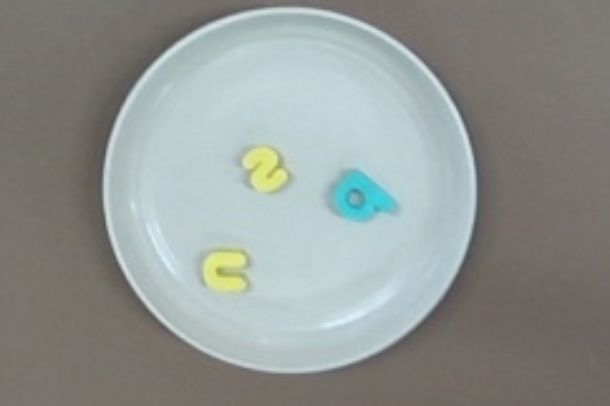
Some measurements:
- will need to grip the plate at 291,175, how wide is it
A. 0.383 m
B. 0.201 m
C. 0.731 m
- B
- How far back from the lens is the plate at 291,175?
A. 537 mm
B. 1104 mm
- A
